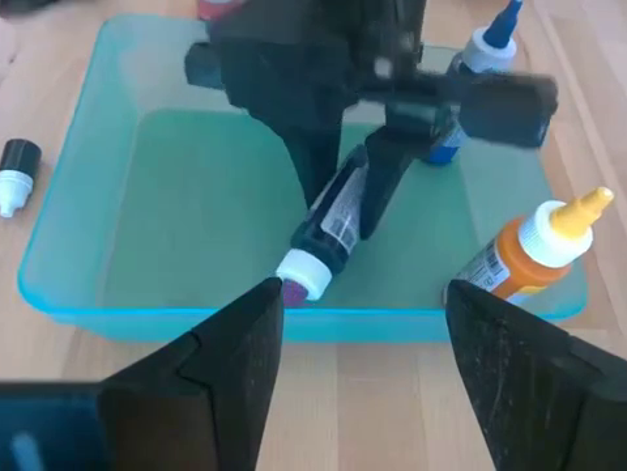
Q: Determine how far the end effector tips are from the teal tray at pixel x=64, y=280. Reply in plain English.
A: Roughly 17.5 cm.
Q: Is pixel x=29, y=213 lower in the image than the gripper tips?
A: No.
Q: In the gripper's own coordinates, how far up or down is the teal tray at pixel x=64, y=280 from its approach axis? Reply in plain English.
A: Move the gripper 4.1 cm down.
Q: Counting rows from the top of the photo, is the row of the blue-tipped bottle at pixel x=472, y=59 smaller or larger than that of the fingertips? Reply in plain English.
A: The row number is smaller for the blue-tipped bottle at pixel x=472, y=59.
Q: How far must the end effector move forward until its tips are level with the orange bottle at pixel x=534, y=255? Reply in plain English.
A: 7.8 cm.
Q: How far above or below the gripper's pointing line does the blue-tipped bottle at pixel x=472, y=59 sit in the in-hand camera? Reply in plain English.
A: Target offset 6.4 cm up.
